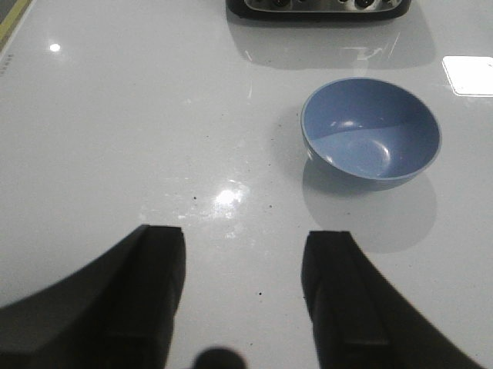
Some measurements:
I'd like to know the width of the blue bowl @ (372, 134).
[A] 133 millimetres
[B] 70 millimetres
[C] 37 millimetres
[A] 133 millimetres
Report the depth value at the blue bowl @ (372, 134).
[A] 659 millimetres
[B] 433 millimetres
[B] 433 millimetres
